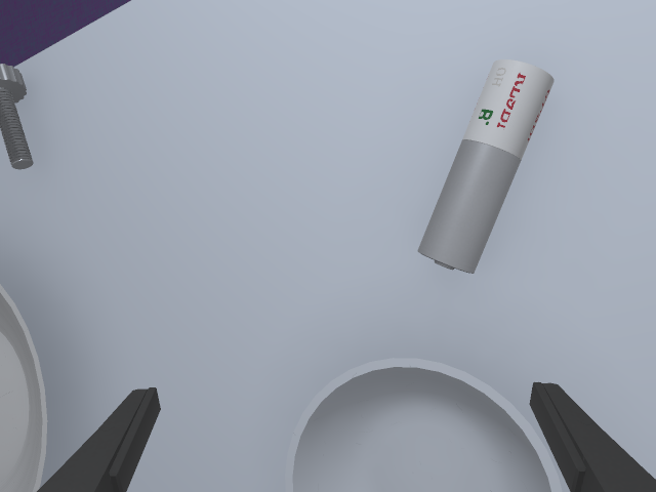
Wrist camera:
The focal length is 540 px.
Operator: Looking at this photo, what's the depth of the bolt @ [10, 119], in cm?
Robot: 27 cm
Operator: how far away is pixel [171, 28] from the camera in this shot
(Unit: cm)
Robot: 25 cm
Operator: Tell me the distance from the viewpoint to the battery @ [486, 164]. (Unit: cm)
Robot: 18 cm
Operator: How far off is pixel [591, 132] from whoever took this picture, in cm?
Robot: 18 cm
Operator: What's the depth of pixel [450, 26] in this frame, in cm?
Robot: 20 cm
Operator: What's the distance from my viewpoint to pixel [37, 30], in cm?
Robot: 116 cm
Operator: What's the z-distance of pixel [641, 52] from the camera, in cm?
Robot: 18 cm
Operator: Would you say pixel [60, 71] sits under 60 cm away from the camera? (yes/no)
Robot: yes
